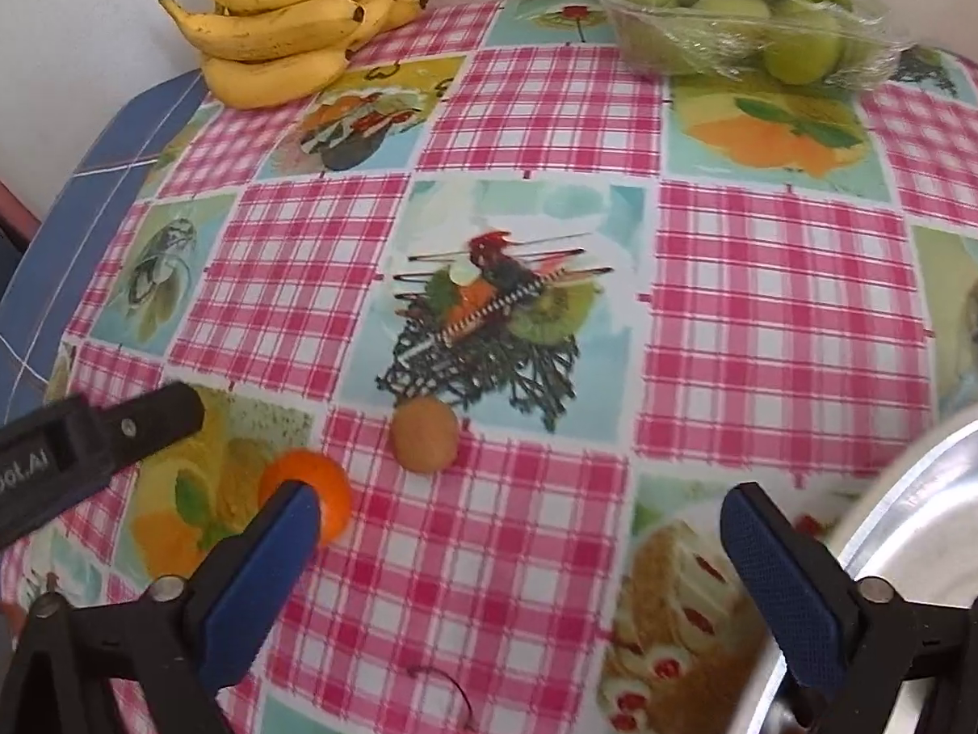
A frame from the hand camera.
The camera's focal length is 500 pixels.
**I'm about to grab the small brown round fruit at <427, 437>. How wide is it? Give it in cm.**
2.5

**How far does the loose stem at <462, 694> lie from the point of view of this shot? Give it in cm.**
14.0

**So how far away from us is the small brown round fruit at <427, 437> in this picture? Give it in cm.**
16.4

